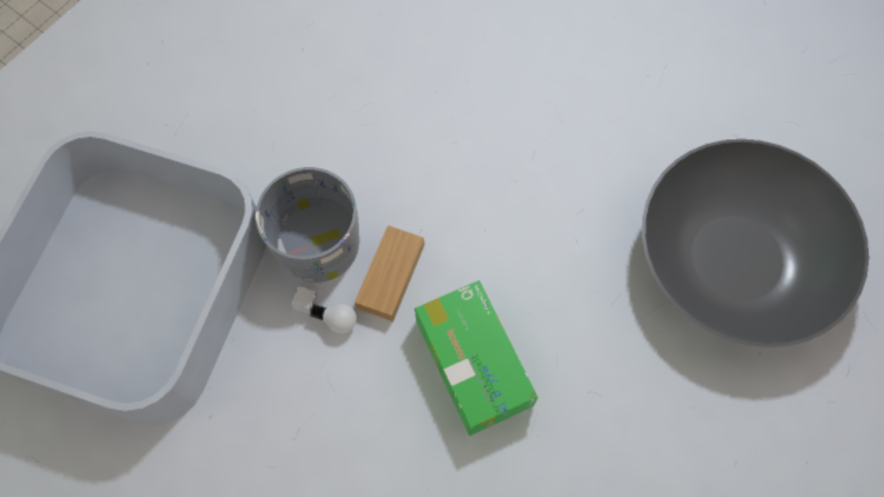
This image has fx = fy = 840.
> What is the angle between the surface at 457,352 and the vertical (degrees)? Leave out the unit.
90
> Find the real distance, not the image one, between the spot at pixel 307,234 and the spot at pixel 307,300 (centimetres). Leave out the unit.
6.8
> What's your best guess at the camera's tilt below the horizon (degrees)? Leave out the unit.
69
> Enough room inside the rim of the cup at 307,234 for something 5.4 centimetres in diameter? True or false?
True
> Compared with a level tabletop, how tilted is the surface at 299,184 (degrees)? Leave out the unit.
87
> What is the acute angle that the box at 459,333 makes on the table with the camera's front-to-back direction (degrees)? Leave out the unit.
24
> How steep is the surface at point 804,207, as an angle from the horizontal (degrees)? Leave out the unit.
45
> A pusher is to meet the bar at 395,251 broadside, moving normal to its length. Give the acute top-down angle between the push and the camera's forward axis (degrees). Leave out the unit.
70
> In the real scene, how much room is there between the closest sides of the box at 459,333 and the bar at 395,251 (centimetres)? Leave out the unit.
1.8
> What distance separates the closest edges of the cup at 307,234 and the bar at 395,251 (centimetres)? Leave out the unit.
1.7
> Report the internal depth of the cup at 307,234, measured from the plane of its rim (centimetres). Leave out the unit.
6.5
